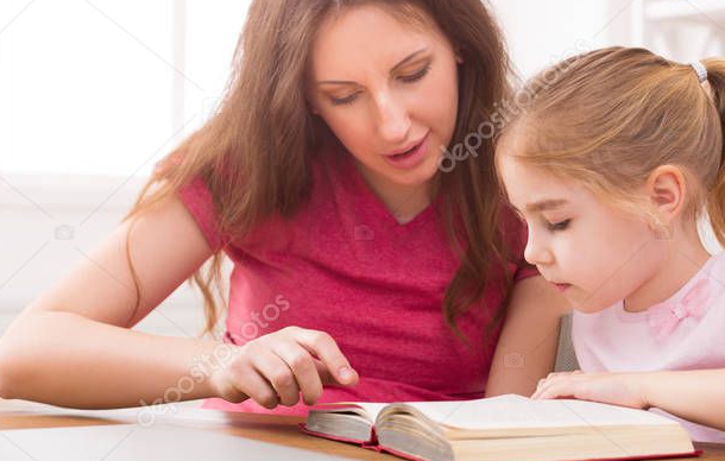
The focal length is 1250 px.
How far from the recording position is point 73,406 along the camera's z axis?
1395 millimetres

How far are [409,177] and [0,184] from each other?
1.71 m

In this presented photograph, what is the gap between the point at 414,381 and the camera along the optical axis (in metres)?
1.61

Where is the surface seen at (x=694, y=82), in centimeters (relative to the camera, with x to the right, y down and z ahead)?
(38, -17, 140)

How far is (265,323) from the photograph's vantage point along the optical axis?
5.50 feet

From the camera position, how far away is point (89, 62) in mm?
3221

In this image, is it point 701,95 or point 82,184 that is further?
point 82,184

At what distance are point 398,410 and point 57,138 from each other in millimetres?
2330

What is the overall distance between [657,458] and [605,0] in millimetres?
2661

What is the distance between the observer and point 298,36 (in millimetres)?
1488

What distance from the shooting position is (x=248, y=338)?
167 centimetres

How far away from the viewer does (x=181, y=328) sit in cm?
327

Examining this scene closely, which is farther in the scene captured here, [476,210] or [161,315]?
[161,315]

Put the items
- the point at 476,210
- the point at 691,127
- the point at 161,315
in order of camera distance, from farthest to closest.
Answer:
the point at 161,315 → the point at 476,210 → the point at 691,127

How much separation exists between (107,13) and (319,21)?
1856mm

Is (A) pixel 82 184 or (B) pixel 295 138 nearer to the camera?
(B) pixel 295 138

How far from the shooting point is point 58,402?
140cm

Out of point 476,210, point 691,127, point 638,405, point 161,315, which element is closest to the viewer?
point 638,405

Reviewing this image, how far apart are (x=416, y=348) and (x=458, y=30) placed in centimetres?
41

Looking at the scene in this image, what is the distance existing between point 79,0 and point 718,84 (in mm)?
2096

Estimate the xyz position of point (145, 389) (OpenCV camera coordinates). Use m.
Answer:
(-0.23, 0.17, 1.34)

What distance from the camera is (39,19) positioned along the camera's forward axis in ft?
10.2

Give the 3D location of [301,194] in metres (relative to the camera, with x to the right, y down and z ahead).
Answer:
(-0.08, -0.05, 1.65)
